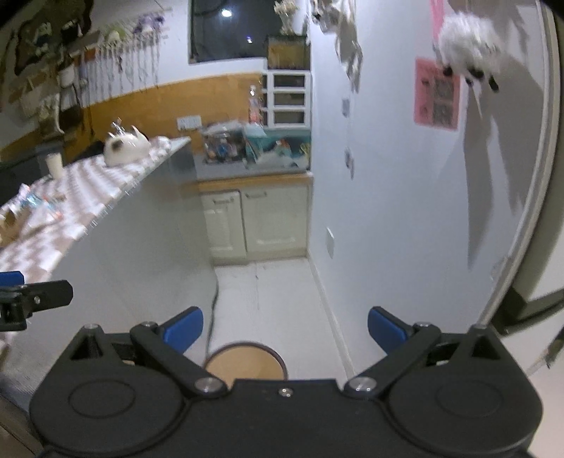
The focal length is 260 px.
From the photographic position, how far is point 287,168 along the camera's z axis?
50.85 inches

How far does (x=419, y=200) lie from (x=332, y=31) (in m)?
0.633

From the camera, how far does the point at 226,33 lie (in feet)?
4.336

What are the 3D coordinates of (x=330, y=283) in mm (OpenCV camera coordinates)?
(183, 171, 1119)

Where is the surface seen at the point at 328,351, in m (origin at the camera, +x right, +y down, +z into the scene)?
(0.163, 0.439, 1.005)

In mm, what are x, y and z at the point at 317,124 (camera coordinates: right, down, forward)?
(129, -536, 1082)

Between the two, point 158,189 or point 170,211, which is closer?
point 158,189

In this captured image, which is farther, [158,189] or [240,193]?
[240,193]

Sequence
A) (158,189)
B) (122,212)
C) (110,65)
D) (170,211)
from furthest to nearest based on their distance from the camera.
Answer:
(110,65) > (170,211) > (158,189) > (122,212)

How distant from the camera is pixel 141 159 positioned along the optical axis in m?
0.734

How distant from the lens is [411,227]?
47.3 cm

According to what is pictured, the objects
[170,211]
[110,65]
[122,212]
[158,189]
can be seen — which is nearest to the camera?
[122,212]

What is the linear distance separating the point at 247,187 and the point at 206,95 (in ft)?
2.709

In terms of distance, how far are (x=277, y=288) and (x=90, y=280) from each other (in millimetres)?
1066

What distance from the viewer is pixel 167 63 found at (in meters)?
1.323

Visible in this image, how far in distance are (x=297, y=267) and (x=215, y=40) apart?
162.0 centimetres

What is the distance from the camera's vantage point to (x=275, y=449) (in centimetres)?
3.7

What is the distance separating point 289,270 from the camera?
1.468 metres

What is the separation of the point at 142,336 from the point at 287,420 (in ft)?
0.184

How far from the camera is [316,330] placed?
3.616 feet

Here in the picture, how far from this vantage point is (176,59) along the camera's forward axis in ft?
4.347

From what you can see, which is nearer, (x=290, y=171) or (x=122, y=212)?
(x=122, y=212)

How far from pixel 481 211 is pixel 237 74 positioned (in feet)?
5.590
